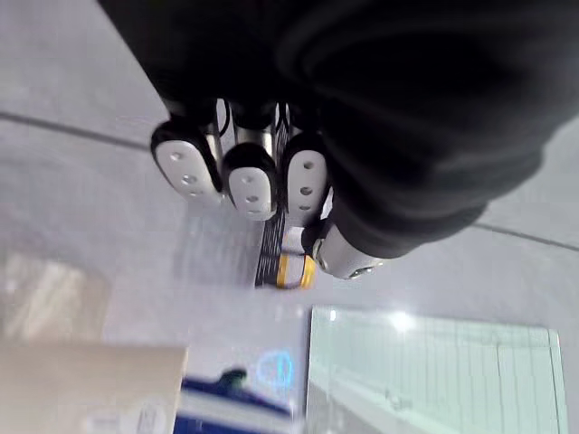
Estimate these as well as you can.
(1) Give me the range from the camera to the spot at pixel column 429, row 399.
Solution: 45.1 centimeters
(2) What's the distance from my viewpoint to the spot at pixel column 564, row 102?
Solution: 4.4 centimeters
(3) does the spot at pixel column 230, row 338 sit closer to the lens than the spot at pixel column 486, row 221 does
Return a boolean.
Solution: True
(4) What margin of depth does the spot at pixel column 449, row 413 have over the spot at pixel column 62, row 311?
Solution: 19.9 centimeters
(5) Next, the distance between the spot at pixel column 449, row 413 and the spot at pixel column 486, row 221.
Solution: 35.5 centimeters
